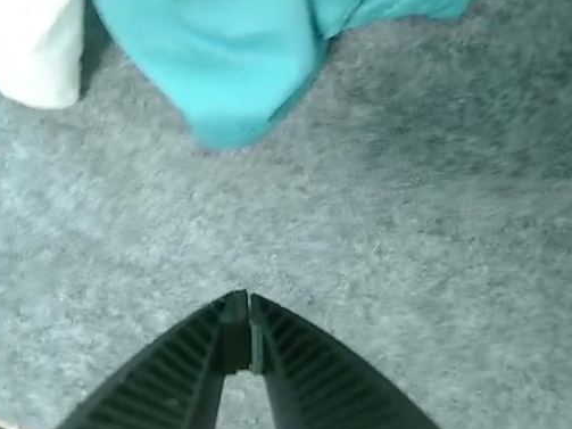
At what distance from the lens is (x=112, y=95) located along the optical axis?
191mm

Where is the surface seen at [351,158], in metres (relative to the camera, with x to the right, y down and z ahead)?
(0.025, -0.021, 0.191)

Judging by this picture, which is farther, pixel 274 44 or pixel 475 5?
pixel 475 5

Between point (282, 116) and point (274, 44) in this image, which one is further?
point (282, 116)

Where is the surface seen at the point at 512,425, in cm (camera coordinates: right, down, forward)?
(9.3, 8.7, 21.4)

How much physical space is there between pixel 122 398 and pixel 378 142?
0.130 meters

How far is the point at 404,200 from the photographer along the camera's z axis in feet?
0.637

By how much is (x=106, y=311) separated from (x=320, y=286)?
0.297 ft

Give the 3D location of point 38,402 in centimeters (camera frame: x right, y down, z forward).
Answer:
(-11.1, 8.4, 23.0)

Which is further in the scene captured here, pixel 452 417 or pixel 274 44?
pixel 452 417

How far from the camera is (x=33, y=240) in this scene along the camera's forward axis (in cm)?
20.8

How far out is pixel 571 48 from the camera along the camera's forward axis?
0.176 meters

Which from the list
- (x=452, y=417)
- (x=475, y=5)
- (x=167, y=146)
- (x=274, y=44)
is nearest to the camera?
(x=274, y=44)

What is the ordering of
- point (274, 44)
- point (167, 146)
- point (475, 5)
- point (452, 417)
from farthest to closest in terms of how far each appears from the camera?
point (452, 417)
point (167, 146)
point (475, 5)
point (274, 44)

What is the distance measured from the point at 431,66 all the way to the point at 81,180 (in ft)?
0.452

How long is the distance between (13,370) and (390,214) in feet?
0.581

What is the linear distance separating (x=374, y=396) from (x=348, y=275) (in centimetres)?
11.3

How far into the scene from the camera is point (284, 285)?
207mm

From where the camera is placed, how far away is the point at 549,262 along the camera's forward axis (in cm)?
19.7

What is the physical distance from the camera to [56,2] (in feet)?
0.471

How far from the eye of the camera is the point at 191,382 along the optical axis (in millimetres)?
97

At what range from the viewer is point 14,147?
0.198 meters

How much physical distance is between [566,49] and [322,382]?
14.8 centimetres
